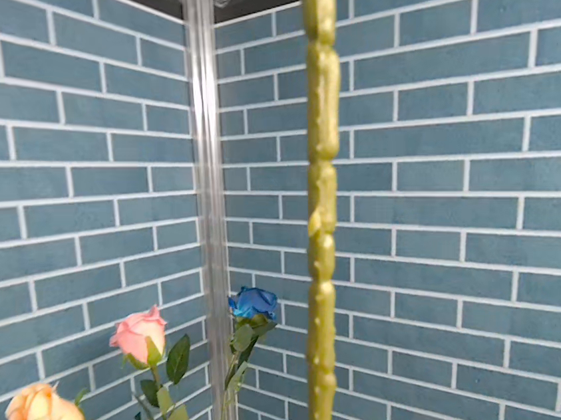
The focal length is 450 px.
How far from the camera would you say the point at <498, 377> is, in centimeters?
53.1 cm
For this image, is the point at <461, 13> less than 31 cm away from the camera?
no
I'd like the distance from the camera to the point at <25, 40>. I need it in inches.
21.6 in
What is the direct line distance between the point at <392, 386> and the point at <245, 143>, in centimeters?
41.7 cm
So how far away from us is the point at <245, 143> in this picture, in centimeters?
73.2 cm
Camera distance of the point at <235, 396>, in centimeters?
80.3 cm
